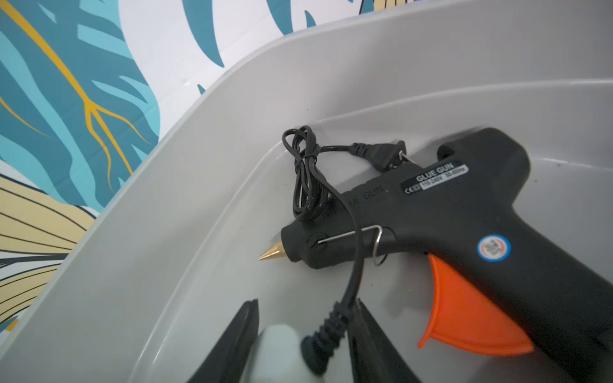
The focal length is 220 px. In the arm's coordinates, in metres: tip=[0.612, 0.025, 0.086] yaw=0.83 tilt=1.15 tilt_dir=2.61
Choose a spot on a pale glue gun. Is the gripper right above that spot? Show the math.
Pale glue gun: at (276, 345)
Going straight down, the gripper lands at: (338, 326)
Gap right in the picture: about 0.000 m
Gap up in the picture: about -0.013 m
Picture right, in the arm's axes = (cos(yaw), sin(yaw)) = (cos(0.83), sin(0.83)) = (0.675, 0.738)
Picture up, in the arm's axes = (-sin(yaw), cos(yaw)) = (-0.738, 0.675)
Move = gap right * picture right + gap up * picture up = 0.000 * (0.675, 0.738) + (-0.013) * (-0.738, 0.675) = (0.010, -0.009) m
Target = tip + move = (0.612, 0.025) + (0.010, -0.009) = (0.622, 0.016) m
Length of the move = sqrt(0.010^2 + (-0.009)^2) = 0.013 m
Lined up (within 0.02 m)? 0.013 < 0.02, so yes
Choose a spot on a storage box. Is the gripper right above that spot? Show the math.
Storage box: at (165, 199)
Going straight down, the gripper lands at: (338, 326)
Gap right in the picture: about -0.112 m
Gap up in the picture: about 0.076 m
Picture right, in the arm's axes = (cos(yaw), sin(yaw)) = (cos(0.83), sin(0.83)) = (0.675, 0.738)
Picture up, in the arm's axes = (-sin(yaw), cos(yaw)) = (-0.738, 0.675)
Move = gap right * picture right + gap up * picture up = -0.112 * (0.675, 0.738) + 0.076 * (-0.738, 0.675) = (-0.132, -0.031) m
Target = tip + move = (0.612, 0.025) + (-0.132, -0.031) = (0.480, -0.006) m
Length of the move = sqrt((-0.132)^2 + (-0.031)^2) = 0.136 m
Lined up (within 0.02 m)? 0.136 >= 0.02, so no
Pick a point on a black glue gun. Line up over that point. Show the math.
Black glue gun: at (447, 211)
Going straight down, the gripper lands at: (338, 326)
Gap right in the picture: about 0.073 m
Gap up in the picture: about 0.042 m
Picture right, in the arm's axes = (cos(yaw), sin(yaw)) = (cos(0.83), sin(0.83)) = (0.675, 0.738)
Picture up, in the arm's axes = (-sin(yaw), cos(yaw)) = (-0.738, 0.675)
Move = gap right * picture right + gap up * picture up = 0.073 * (0.675, 0.738) + 0.042 * (-0.738, 0.675) = (0.018, 0.082) m
Target = tip + move = (0.612, 0.025) + (0.018, 0.082) = (0.630, 0.107) m
Length of the move = sqrt(0.018^2 + 0.082^2) = 0.084 m
Already lined up (within 0.02 m)? 0.084 >= 0.02, so no
